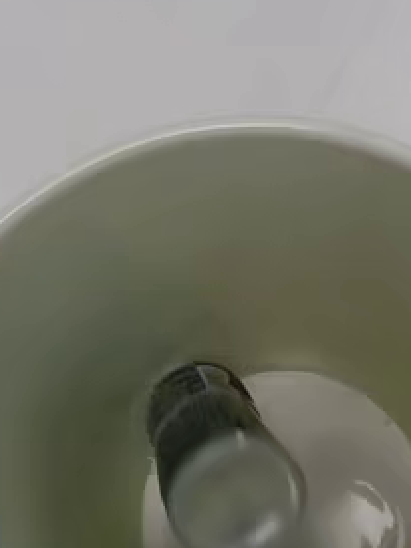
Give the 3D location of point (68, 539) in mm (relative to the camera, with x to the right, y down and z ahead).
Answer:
(-55, 107, 317)

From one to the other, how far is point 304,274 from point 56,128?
0.268 meters

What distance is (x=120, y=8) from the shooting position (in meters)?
0.537

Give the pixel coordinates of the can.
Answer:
(223, 459)

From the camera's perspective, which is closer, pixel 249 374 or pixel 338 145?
pixel 338 145

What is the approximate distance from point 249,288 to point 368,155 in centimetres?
9.9

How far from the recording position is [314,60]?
50.1cm

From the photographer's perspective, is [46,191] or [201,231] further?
[201,231]

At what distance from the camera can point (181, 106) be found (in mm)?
503

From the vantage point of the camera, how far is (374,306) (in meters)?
0.303

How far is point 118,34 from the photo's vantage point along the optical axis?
1.739ft

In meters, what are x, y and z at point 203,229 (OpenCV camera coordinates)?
(0.000, -0.015, 0.272)

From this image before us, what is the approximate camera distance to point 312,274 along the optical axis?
0.297m

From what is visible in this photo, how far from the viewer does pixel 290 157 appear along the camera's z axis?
0.790 ft

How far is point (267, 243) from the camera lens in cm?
28.0

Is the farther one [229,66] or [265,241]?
[229,66]

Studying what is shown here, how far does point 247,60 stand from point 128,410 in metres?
0.258

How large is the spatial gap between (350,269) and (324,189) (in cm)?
4.5
